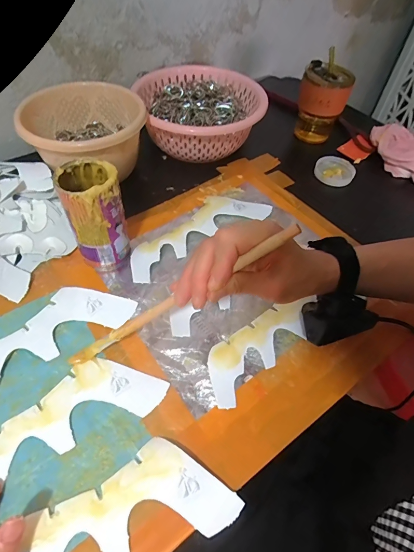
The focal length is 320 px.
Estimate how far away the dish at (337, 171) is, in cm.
55.2
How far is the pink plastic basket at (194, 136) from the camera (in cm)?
56.2
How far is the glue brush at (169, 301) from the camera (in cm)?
28.5
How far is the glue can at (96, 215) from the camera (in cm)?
38.3
